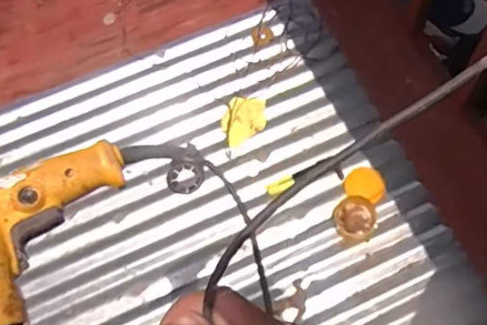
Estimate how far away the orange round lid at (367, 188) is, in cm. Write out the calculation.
Endpoints: (342, 185), (385, 185)
Real size ≈ 13.0 cm
Apparent size = 385 − 342 = 43 px
Focal length ≈ 550 px
Distance = focal length × real size ÷ apparent size = 550 × 13.0 ÷ 43 = 166.3 cm
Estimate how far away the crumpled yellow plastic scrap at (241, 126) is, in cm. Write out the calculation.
Endpoints: (237, 96), (237, 148)
Real size ≈ 17.0 cm
Apparent size = 148 − 96 = 52 px
Distance = focal length × real size ÷ apparent size = 550 × 17.0 ÷ 52 = 179.8 cm
